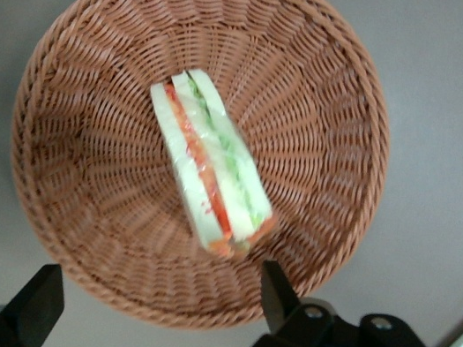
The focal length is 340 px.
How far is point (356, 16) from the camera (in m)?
0.300
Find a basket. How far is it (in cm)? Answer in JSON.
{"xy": [100, 164], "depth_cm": 30.3}
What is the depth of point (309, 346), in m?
0.087
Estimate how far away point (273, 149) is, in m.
0.300
